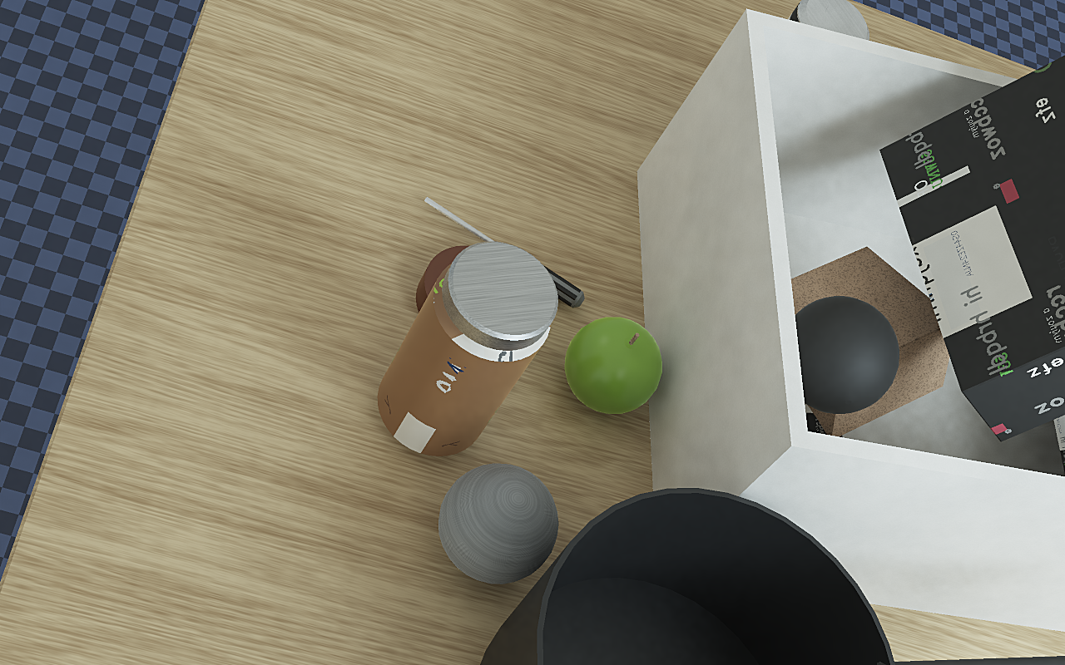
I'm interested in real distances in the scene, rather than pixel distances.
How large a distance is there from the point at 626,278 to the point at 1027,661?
0.36m

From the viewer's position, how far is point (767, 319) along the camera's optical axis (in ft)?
2.82

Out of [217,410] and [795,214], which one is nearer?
[217,410]

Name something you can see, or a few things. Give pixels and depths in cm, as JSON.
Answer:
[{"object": "jar", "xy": [467, 347], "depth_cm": 82.9}]

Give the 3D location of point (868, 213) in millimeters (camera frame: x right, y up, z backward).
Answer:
(238, 85, -1126)

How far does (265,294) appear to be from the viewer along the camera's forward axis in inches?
37.25

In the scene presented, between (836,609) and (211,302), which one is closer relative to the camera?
(836,609)

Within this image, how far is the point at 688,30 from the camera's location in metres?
1.19

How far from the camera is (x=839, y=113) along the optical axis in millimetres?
1033

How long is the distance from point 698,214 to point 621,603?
24.3 centimetres

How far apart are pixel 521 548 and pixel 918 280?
0.43 meters

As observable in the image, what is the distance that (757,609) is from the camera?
90.8 centimetres

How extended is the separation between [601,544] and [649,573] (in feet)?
0.22

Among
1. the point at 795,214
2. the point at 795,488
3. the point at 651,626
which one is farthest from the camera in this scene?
the point at 795,214

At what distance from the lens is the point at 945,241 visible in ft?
3.03

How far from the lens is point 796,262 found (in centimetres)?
110.4

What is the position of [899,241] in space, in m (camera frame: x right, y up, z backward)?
(0.265, 0.066, -1.150)

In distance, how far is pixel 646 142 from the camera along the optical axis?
1.12 meters
